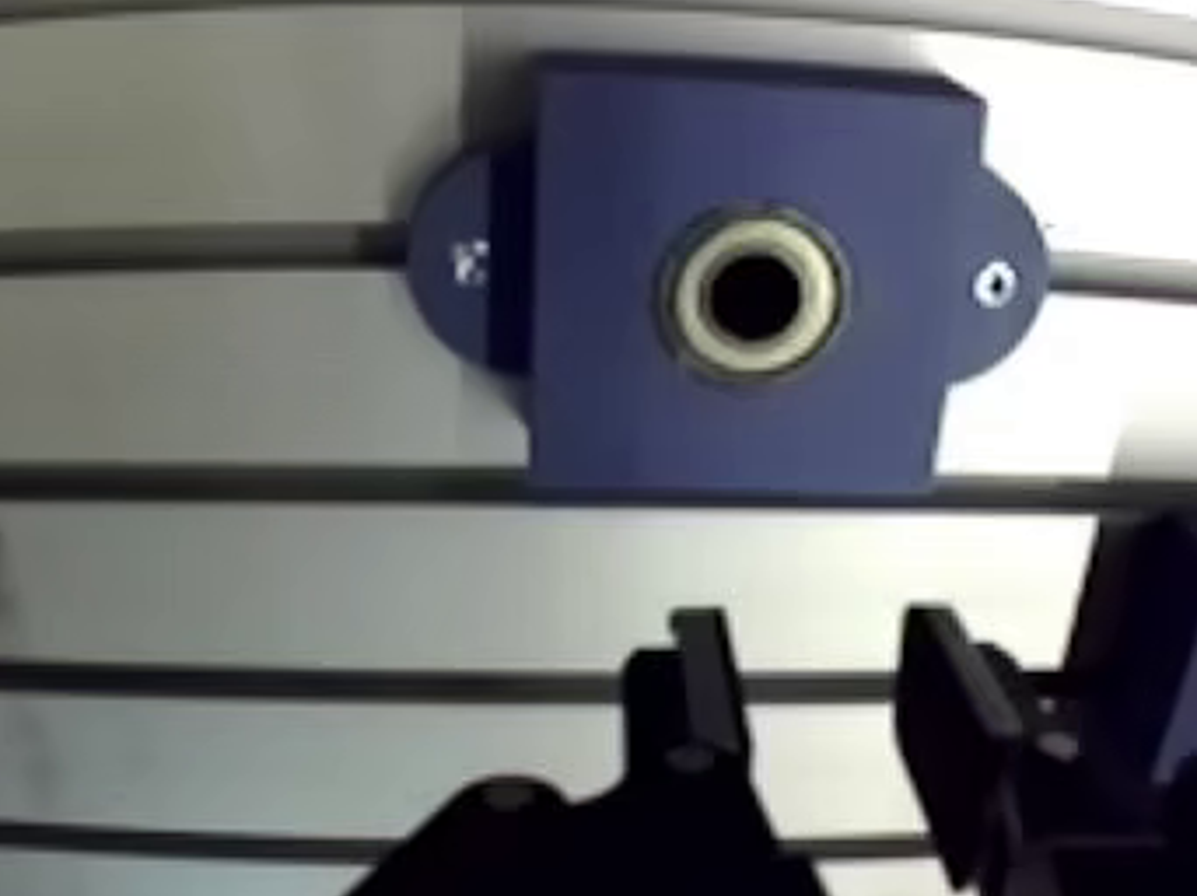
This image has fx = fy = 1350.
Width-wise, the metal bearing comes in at 3 cm.
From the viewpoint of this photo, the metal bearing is 22 cm away.
